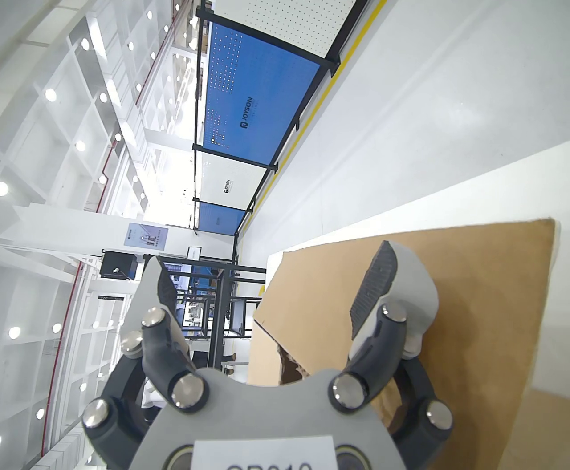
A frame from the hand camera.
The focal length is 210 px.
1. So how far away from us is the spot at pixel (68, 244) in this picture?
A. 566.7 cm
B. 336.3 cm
B
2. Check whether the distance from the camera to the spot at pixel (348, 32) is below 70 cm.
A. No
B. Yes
A
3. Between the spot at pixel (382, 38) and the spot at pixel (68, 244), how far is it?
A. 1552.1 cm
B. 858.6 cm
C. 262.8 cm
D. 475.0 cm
D
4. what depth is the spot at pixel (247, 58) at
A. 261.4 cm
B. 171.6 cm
B
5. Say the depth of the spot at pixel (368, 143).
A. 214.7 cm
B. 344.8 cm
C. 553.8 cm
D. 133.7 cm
D
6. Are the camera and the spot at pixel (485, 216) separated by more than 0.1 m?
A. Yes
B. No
A
